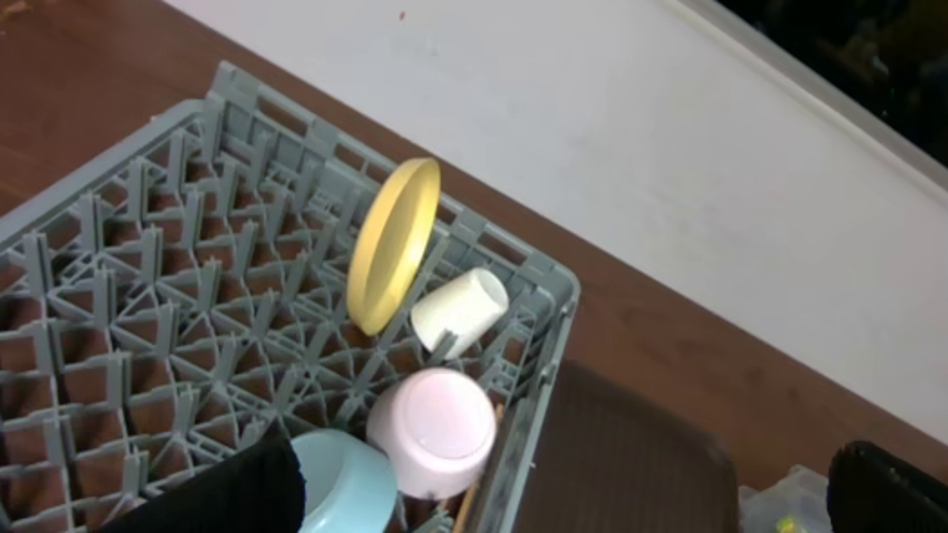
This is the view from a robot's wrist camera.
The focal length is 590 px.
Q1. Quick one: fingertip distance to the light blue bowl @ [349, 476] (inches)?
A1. 15.2 inches

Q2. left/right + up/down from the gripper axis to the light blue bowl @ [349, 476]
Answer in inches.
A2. 6.1 inches left, 10.0 inches down

